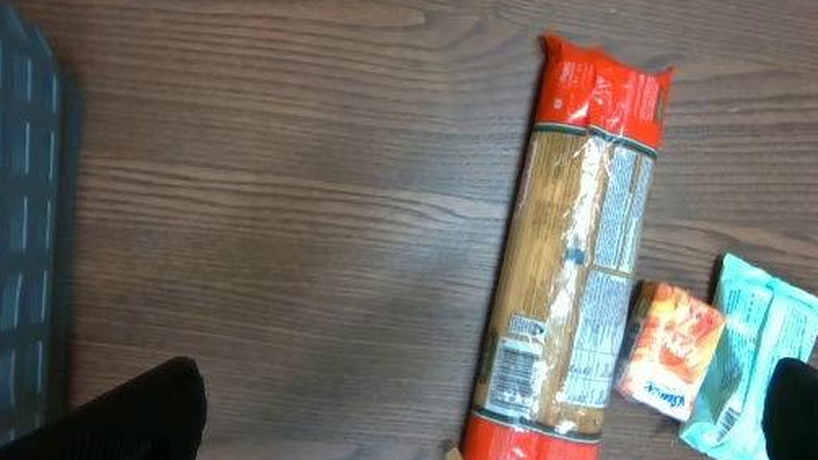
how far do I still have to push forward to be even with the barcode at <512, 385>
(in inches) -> Approximately 6.5 in
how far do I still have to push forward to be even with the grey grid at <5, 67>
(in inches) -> Approximately 7.2 in
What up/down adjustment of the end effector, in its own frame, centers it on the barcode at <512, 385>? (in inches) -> 6.5 in down
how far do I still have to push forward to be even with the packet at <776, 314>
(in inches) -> Approximately 8.3 in
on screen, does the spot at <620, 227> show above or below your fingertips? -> Above
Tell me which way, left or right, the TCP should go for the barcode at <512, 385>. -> Right
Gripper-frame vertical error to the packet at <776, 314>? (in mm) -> 148 mm down
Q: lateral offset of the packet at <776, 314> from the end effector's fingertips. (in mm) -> 199 mm right
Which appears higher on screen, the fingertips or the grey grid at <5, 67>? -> The grey grid at <5, 67>
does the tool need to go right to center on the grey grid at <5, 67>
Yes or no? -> No
